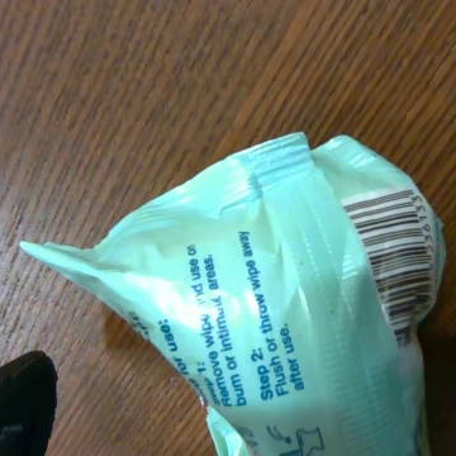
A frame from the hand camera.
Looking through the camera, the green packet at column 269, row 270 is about 62 mm away.
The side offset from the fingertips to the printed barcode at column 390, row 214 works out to 19 mm right.
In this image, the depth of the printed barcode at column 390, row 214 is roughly 70 mm.
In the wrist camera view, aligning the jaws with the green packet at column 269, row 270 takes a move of 1 mm left and 39 mm up.
